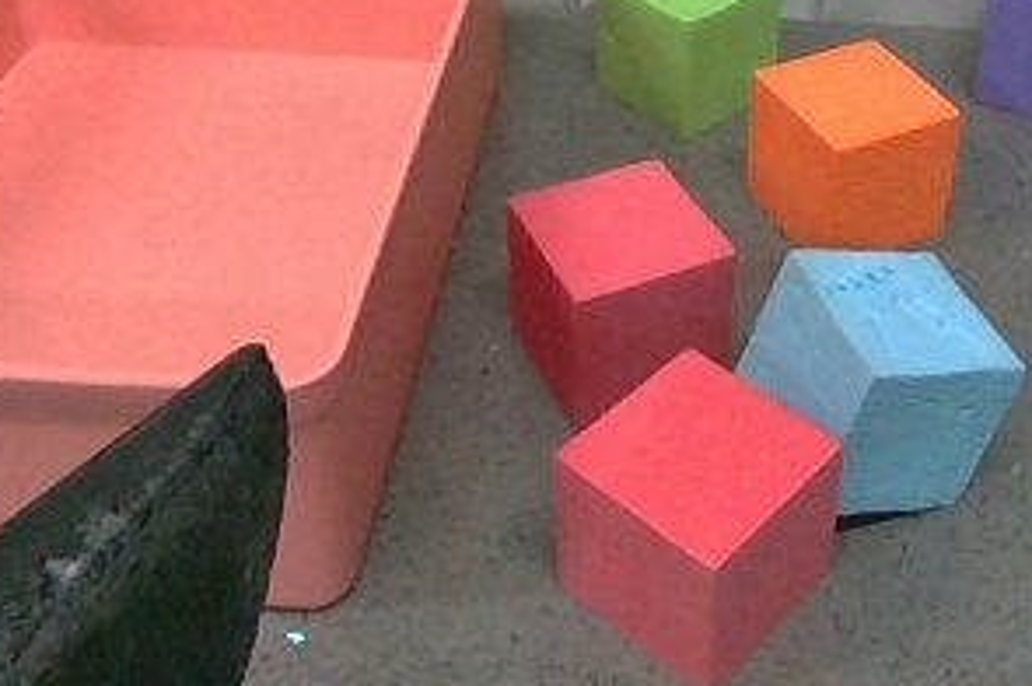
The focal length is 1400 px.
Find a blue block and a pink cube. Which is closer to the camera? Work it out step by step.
Blue block: pixel (865, 337), depth ≈ 41.8 cm
Pink cube: pixel (697, 502), depth ≈ 37.8 cm
Depths: 37.8 < 41.8
Answer: pink cube
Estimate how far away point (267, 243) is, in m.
0.549
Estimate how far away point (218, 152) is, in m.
0.597
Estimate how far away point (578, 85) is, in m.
0.667
